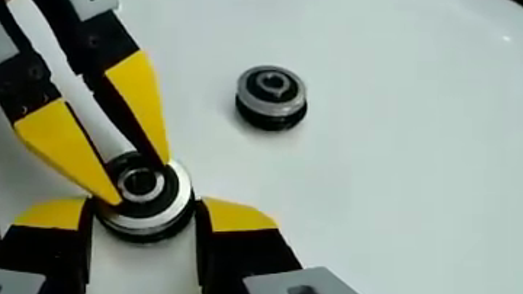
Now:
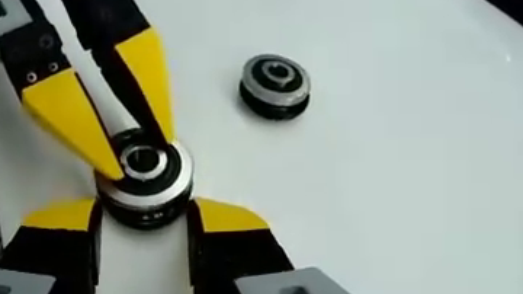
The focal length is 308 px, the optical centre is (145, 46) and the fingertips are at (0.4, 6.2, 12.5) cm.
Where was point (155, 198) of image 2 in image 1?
[155, 219]
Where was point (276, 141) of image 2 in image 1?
[276, 151]
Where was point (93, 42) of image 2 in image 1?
[84, 68]
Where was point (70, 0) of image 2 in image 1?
[59, 26]
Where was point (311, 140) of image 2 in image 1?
[311, 146]
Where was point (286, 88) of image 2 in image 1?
[283, 97]
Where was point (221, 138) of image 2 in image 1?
[220, 153]
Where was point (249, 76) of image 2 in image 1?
[244, 90]
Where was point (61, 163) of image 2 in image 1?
[61, 189]
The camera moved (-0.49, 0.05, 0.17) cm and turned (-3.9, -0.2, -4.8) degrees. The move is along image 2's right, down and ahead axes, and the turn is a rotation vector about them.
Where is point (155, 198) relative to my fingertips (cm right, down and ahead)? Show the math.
In image 1: (155, 219)
Lens distortion: too large to triangulate
Depth ~ 10.8 cm
Right of the camera ~ 0.4 cm
Down from the camera ~ 5.8 cm
From the fingertips = (right, down, depth) - fingertips = (0.4, 5.8, 10.8) - (0.4, 6.2, 12.5) = (0.0, -0.4, -1.7) cm
Would the fingertips close on that exact spot? yes
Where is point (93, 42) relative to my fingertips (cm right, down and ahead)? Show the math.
In image 1: (84, 68)
Lens distortion: small
Corrected for the turn = (84, 68) rotated by (3.9, 0.2, 4.8) degrees = (84, 42)
Shift in x = 84 - 93 = -9 px, too small to triangulate
Depth ~ 13.3 cm
Right of the camera = (x - centre x) * depth / focal length = (93 - 145) * 13.3 / 308 = -2.2 cm
Down from the camera = (y - centre y) * depth / focal length = (42 - 46) * 13.3 / 308 = -0.2 cm
From the fingertips = (right, down, depth) - fingertips = (-2.2, -0.2, 13.3) - (0.4, 6.2, 12.5) = (-2.6, -6.4, 0.8) cm
Would the fingertips close on that exact spot? no
